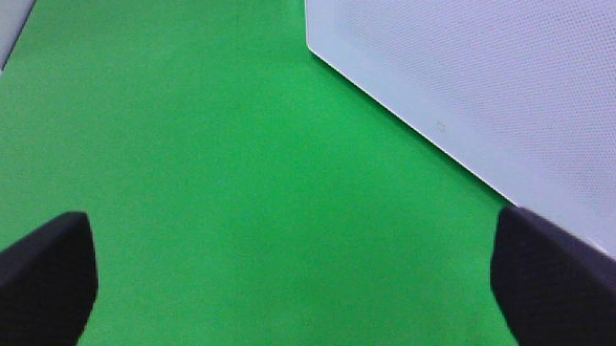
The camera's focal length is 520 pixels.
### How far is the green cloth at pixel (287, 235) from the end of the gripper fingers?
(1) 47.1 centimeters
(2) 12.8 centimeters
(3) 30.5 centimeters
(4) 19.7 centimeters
3

